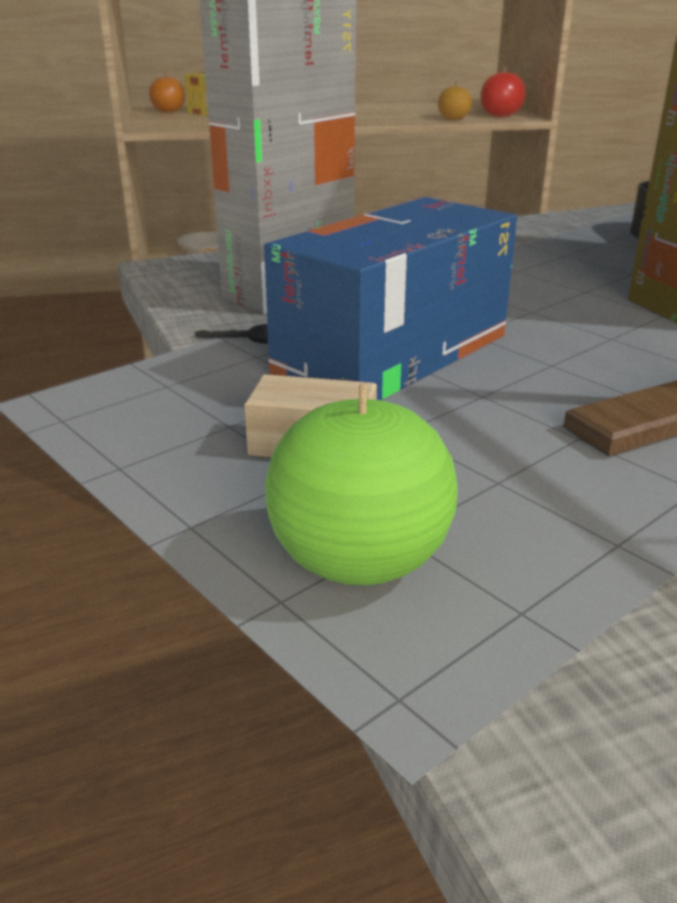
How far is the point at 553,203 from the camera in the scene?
3.388m

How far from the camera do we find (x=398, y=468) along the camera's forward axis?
252mm

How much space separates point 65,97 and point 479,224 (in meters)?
2.909

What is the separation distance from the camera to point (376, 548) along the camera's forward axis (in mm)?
253

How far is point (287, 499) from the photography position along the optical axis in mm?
259

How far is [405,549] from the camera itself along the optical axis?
0.257 meters

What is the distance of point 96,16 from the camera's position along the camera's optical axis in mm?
2785

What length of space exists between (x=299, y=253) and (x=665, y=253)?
24.3cm

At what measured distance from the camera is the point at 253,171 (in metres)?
0.467

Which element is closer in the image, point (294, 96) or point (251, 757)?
point (294, 96)

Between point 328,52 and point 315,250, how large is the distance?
0.163 metres

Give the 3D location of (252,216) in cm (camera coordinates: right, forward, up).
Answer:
(-5.1, 48.2, 13.9)

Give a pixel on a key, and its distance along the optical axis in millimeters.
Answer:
(251, 333), 473 millimeters

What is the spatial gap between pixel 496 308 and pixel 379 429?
0.228 m

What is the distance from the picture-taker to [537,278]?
56.9cm

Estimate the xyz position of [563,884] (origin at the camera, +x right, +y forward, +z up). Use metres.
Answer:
(0.053, 0.191, -0.101)

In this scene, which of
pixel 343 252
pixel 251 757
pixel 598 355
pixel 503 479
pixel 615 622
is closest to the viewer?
pixel 615 622

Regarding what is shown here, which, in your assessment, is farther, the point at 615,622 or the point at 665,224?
the point at 665,224
